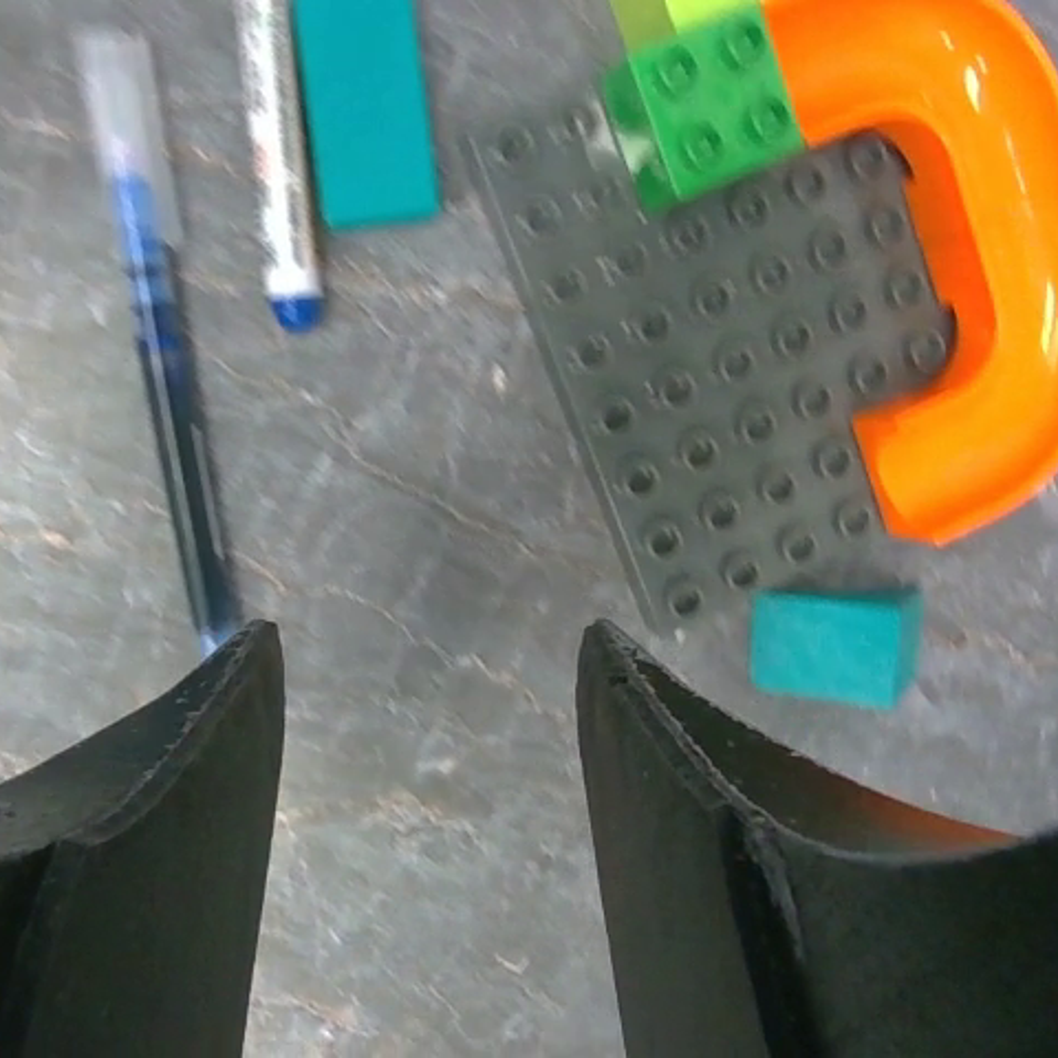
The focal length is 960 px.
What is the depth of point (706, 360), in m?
0.22
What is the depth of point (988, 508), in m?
0.22
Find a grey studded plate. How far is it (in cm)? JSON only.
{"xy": [717, 417], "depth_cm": 22.6}
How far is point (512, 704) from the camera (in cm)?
23.7
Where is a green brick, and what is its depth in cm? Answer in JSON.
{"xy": [704, 100], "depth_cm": 19.7}
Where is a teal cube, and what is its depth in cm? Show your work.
Position in the image: (832, 644)
Edge pixels: (836, 591), (836, 702)
Size in pixels = 702 - 591 = 111 px
Physical size ≈ 2.7 cm
Distance from the camera = focal length × physical size / size in pixels = 960 × 2.7 / 111 = 23.4 cm
